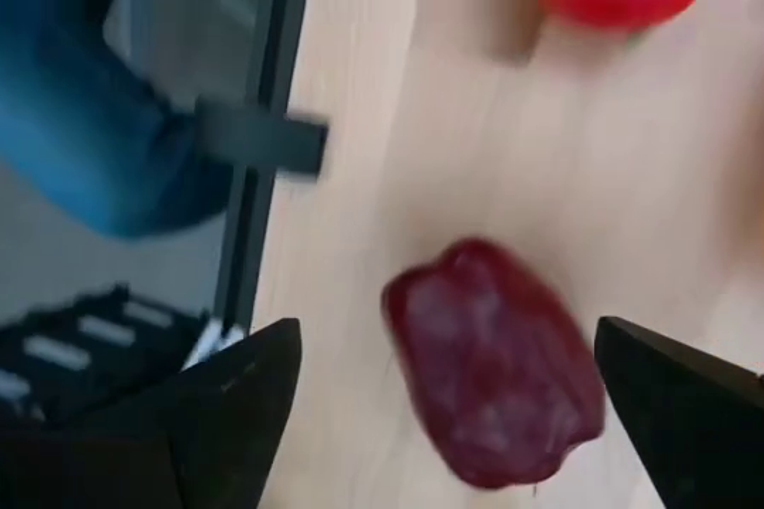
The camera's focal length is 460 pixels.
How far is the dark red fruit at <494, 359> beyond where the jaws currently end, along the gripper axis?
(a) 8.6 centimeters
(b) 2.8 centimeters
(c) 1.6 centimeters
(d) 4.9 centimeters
b
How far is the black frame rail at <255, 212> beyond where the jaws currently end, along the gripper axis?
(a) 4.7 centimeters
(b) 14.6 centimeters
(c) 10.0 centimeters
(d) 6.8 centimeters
c
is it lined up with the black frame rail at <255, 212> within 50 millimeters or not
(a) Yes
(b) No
b
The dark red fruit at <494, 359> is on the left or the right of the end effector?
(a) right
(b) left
a
